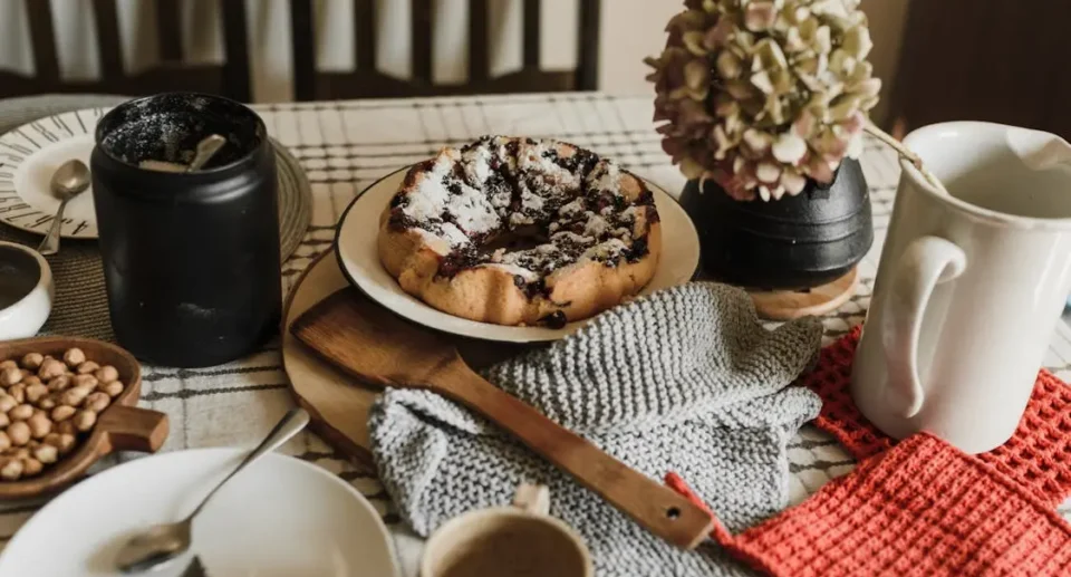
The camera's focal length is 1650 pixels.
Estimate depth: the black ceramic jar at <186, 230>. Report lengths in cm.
99 cm.

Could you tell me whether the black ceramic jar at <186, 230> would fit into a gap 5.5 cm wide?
No.

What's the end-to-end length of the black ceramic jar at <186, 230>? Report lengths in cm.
17 cm.

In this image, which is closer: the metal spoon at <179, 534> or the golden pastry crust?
The metal spoon.

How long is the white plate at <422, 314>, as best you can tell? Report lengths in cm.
24 cm.

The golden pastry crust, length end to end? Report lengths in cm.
19 cm.

